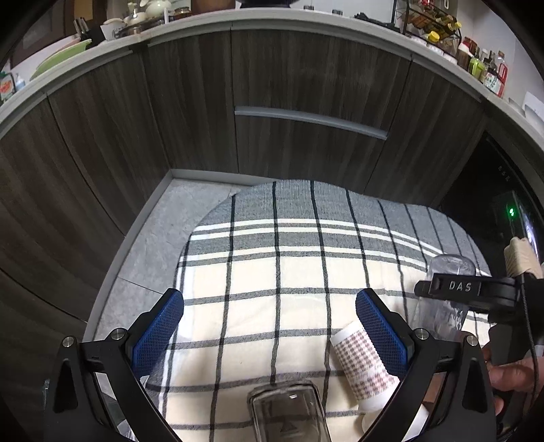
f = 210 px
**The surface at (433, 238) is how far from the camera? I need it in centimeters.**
29.8

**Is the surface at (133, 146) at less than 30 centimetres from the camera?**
nope

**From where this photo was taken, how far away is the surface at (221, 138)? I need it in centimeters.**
80.7

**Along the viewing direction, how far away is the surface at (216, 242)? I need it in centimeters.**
28.1

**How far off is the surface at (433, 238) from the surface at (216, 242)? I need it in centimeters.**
37.3

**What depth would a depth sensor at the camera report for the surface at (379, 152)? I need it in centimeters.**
71.2

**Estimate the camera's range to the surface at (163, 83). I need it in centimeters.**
59.9

